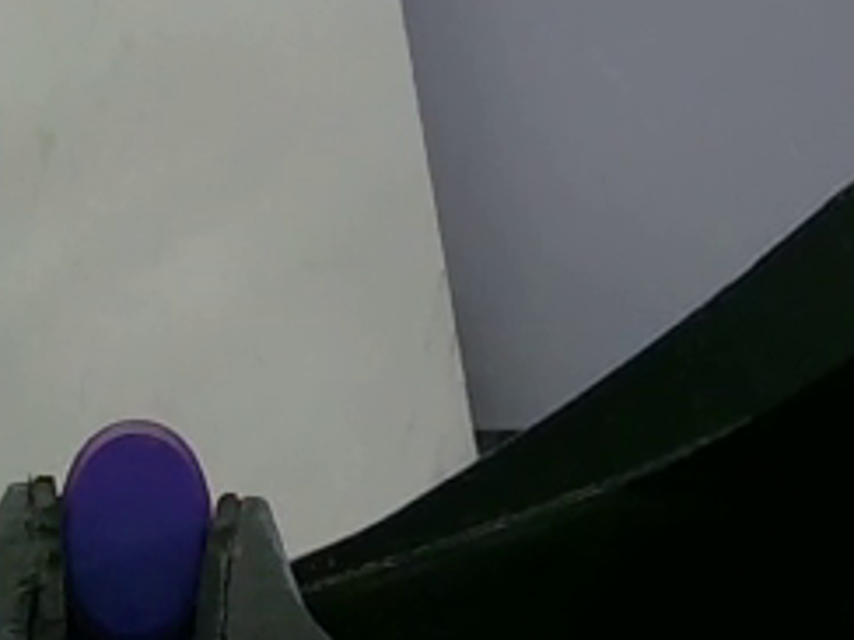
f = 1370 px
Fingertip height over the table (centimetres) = 17.9
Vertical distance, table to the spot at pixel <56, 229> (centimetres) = 0.0
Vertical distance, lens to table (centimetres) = 25.8
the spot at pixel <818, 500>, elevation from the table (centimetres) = 23.7
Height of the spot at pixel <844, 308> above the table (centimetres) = 24.1
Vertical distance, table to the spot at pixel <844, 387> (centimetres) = 24.1
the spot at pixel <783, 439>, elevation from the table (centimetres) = 23.4
